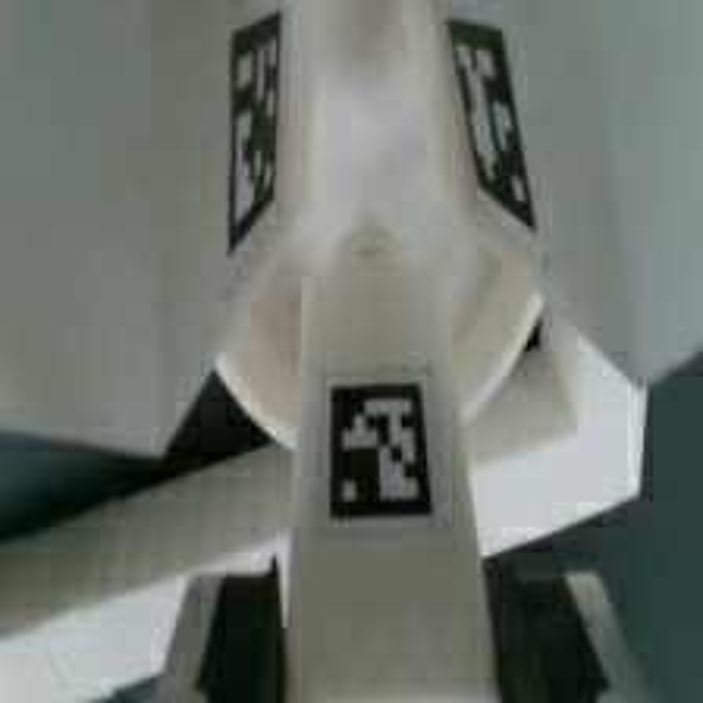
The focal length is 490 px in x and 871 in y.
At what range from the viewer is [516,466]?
0.488 feet

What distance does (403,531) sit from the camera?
0.094 meters

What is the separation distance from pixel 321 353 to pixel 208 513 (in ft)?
0.215

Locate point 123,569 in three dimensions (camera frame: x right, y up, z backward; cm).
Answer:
(-7.3, -4.0, -15.6)

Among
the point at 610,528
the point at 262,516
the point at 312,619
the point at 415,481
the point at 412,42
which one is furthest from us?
the point at 610,528

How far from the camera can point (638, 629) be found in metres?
0.213

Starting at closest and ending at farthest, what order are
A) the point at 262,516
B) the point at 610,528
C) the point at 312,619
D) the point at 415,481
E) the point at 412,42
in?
the point at 312,619
the point at 415,481
the point at 412,42
the point at 262,516
the point at 610,528

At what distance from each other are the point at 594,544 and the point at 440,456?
129mm

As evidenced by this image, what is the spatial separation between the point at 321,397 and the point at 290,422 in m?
0.034

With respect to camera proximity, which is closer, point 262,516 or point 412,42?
point 412,42

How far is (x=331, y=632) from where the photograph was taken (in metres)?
0.082

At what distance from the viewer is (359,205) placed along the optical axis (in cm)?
14.5

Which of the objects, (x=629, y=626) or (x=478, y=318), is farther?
(x=629, y=626)

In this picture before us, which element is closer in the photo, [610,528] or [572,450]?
[572,450]

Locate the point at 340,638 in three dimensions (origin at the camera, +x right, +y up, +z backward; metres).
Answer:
(-0.003, -0.028, -0.084)

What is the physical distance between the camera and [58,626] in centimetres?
15.7

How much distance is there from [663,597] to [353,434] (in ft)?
0.567

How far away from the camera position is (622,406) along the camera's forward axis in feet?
0.474

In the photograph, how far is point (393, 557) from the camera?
92 mm

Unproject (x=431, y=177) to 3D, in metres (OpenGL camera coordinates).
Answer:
(0.022, 0.028, -0.145)

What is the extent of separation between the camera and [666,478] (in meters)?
0.191

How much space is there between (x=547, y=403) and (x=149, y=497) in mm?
132
